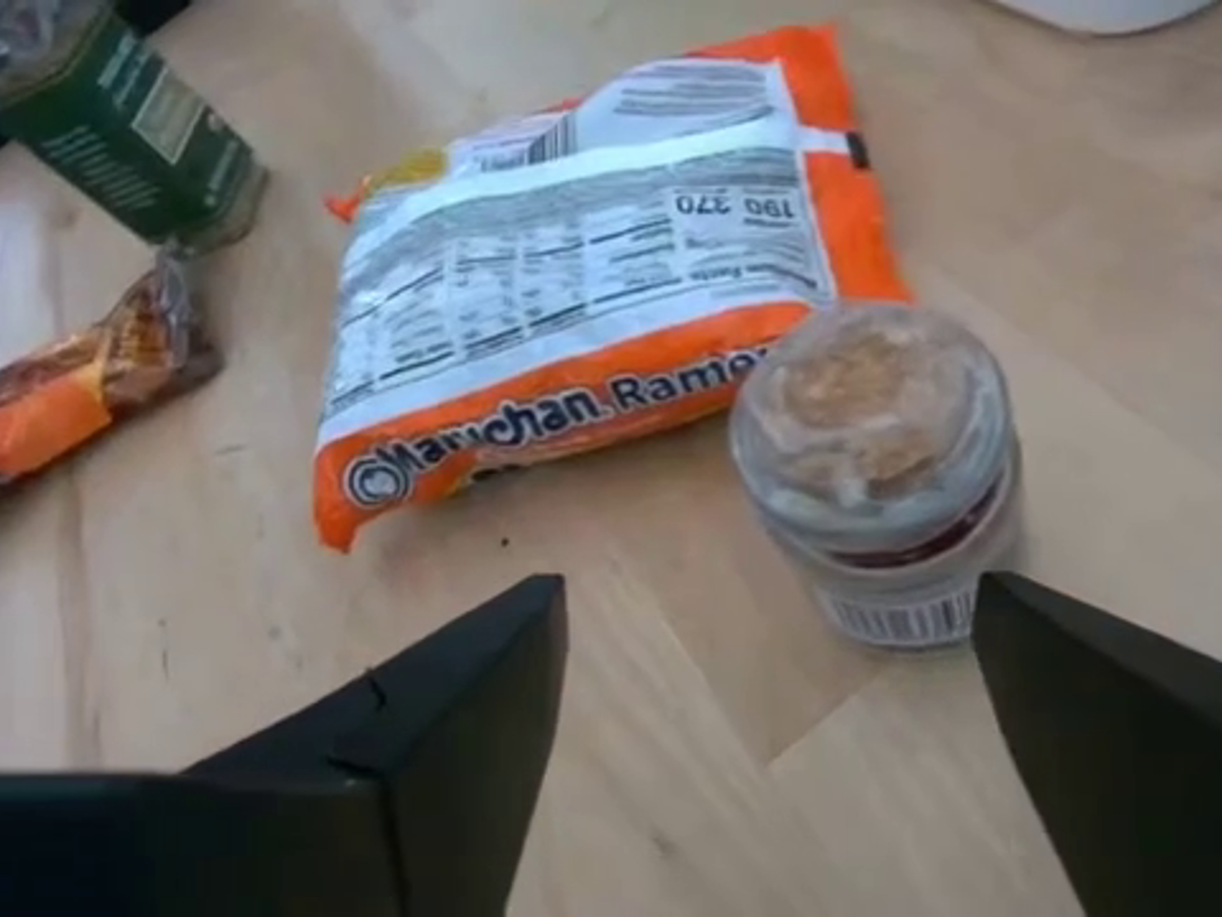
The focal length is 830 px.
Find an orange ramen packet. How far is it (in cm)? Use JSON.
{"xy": [596, 250], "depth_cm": 18.1}
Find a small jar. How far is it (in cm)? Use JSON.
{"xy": [874, 441], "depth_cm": 10.6}
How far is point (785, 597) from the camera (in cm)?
15.9
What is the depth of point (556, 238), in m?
0.18
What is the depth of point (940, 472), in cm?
10.5
